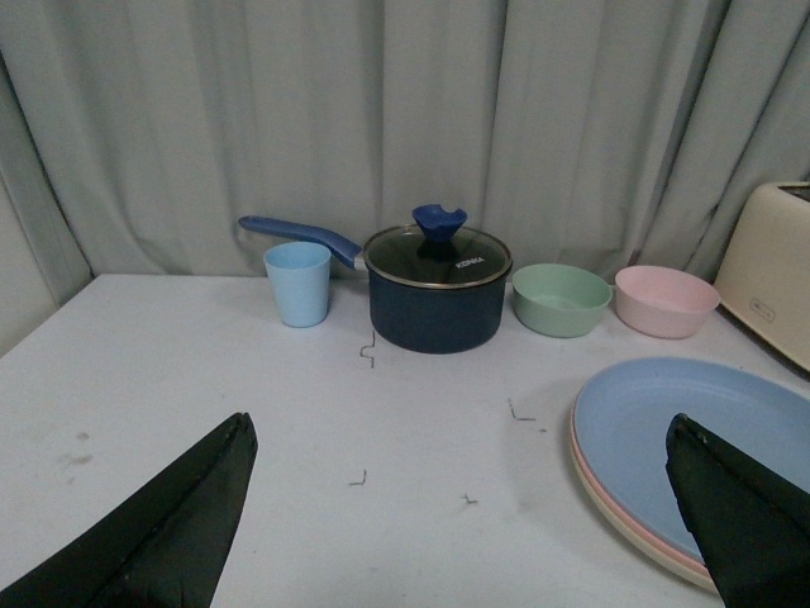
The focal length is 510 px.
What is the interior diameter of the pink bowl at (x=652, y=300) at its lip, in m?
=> Roughly 0.107 meters.
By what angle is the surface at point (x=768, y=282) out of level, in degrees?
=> Roughly 88°.
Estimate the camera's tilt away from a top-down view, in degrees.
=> Roughly 60°.
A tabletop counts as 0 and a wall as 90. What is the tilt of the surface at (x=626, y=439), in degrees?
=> Roughly 3°.
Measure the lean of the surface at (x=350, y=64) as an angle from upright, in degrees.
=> Roughly 3°.
